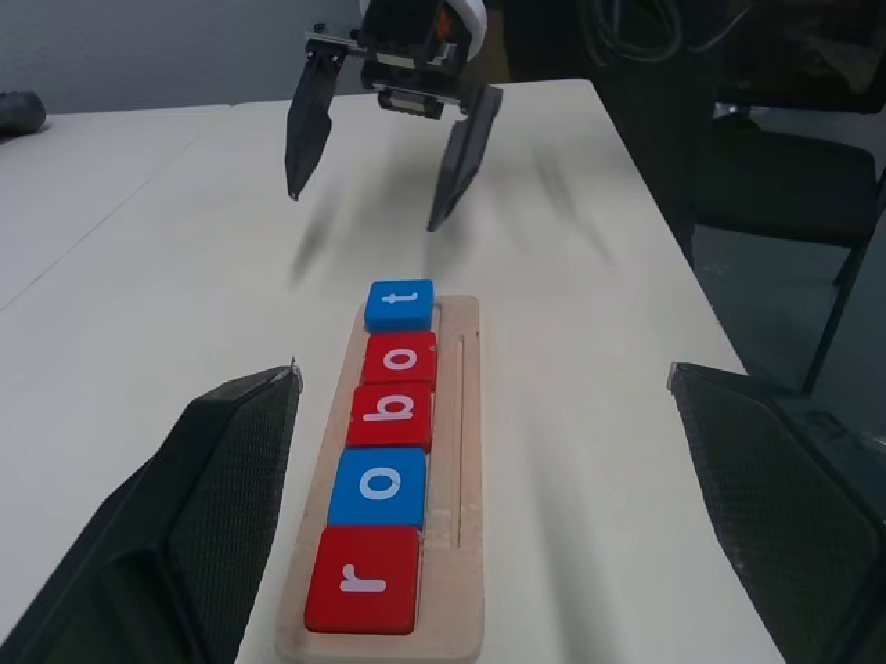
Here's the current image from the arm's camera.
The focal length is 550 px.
Estimate the blue tile at pixel (380,483)'s real width, not how big it looks in the image. In m, please. No need to be exact. Return JSON.
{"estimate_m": 0.03}
Give me the range from the camera to the blue tile at pixel (380,483). In m, please. No need to be exact. Return JSON.
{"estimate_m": 0.19}
